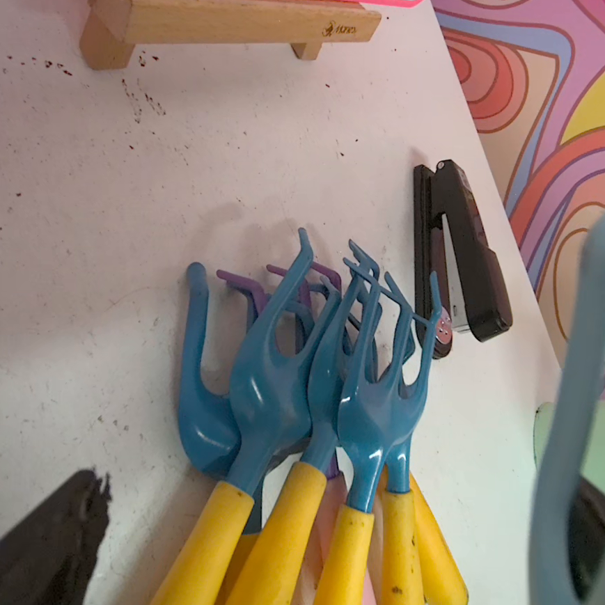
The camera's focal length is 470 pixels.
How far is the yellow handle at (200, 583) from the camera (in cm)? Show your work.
Real size: about 1.9 cm
Edges: (171, 568), (217, 592)
Apparent size = sqrt((217 - 171)^2 + (592 - 568)^2) = 52 px
Depth = focal length * real size / apparent size = 470 * 1.9 / 52 = 17.2 cm
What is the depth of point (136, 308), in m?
0.208
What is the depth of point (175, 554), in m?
0.195
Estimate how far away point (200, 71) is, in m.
0.271
